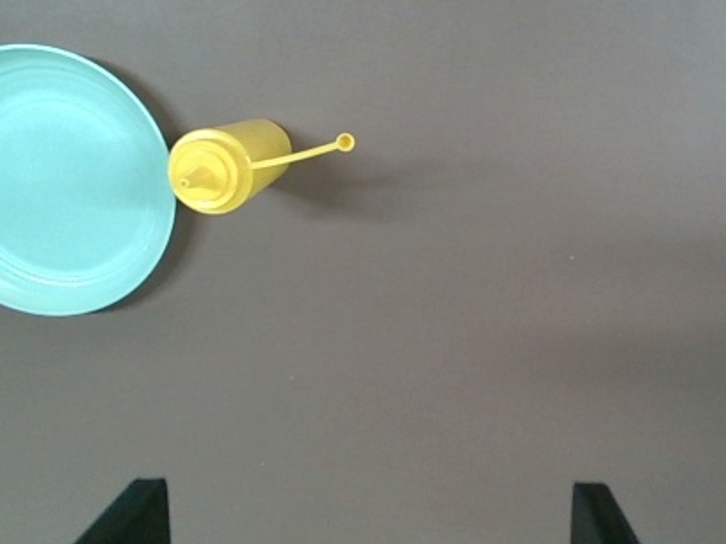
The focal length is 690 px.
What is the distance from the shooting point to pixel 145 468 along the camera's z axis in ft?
1.982

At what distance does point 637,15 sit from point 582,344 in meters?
0.252

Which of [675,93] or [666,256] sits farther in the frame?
[666,256]

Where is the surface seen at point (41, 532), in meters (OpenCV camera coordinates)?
(-0.278, 0.227, 0.630)

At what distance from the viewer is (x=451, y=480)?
1.904ft

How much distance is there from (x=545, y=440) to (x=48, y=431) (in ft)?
1.360

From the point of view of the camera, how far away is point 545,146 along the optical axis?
499 millimetres

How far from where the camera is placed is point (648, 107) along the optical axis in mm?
485

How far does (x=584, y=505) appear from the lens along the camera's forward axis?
0.136 metres

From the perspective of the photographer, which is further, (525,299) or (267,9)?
(525,299)

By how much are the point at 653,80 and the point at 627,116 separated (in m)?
0.031

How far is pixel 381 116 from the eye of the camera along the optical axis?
50.5 centimetres

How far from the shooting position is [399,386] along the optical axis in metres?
0.562

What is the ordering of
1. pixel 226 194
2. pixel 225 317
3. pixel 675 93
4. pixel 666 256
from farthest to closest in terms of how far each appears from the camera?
1. pixel 225 317
2. pixel 666 256
3. pixel 675 93
4. pixel 226 194

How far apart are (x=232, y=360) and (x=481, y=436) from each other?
0.699 feet

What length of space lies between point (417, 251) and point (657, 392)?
0.746 feet

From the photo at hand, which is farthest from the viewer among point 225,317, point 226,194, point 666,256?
point 225,317

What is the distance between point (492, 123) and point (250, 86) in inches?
7.09

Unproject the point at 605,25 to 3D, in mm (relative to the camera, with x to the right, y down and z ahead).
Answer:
(174, -177, 473)

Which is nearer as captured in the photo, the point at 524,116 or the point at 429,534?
the point at 524,116

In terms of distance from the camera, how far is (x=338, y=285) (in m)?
0.544

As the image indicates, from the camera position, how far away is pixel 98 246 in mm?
548

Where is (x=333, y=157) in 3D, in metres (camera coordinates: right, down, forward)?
(-0.021, -0.086, 0.517)
